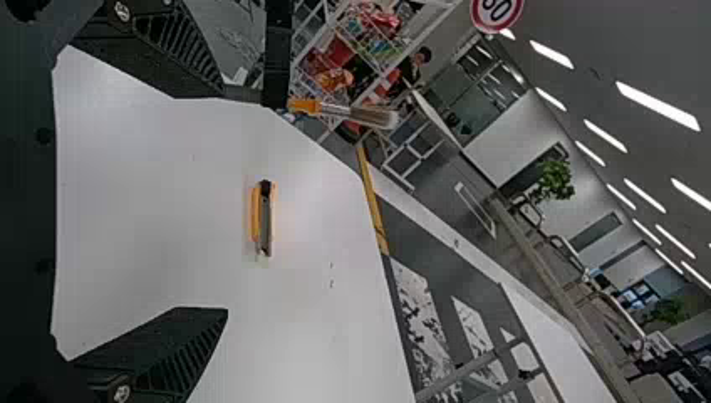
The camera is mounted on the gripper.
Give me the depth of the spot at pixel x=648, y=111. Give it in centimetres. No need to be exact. In camera coordinates, the spot at pixel x=648, y=111 has a depth of 446 centimetres.
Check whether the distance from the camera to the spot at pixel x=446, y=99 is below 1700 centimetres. Yes
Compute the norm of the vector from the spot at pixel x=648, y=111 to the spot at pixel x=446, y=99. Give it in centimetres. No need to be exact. The real-world distance between the spot at pixel x=648, y=111 and the spot at pixel x=446, y=99 is approximately 315 centimetres.
